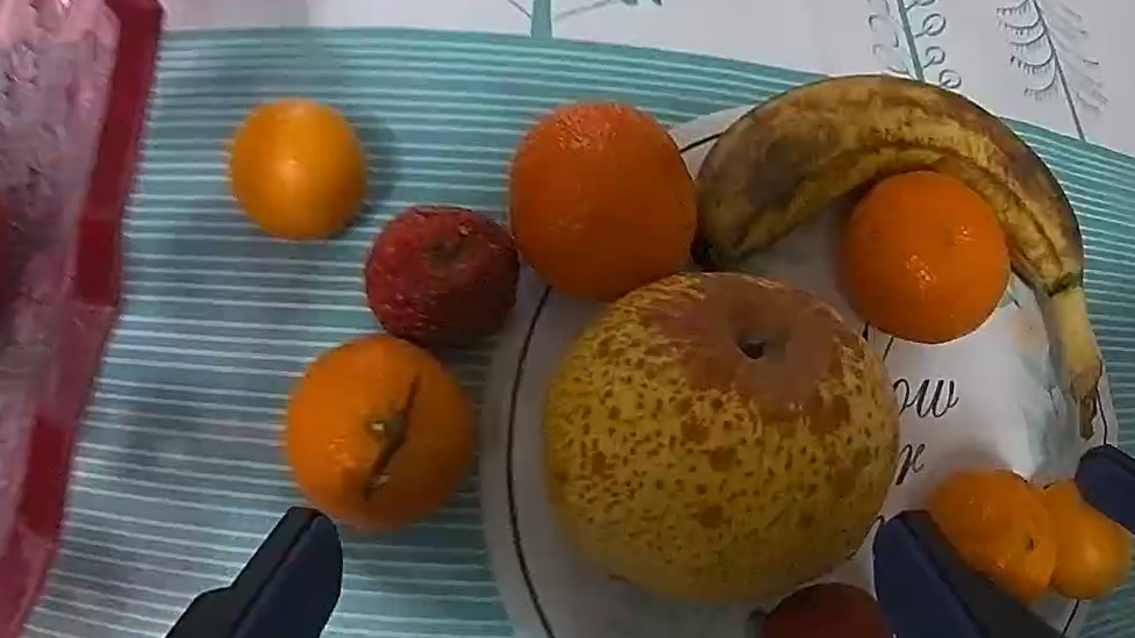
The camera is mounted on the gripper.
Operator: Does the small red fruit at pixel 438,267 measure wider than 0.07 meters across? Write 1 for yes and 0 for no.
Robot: 0
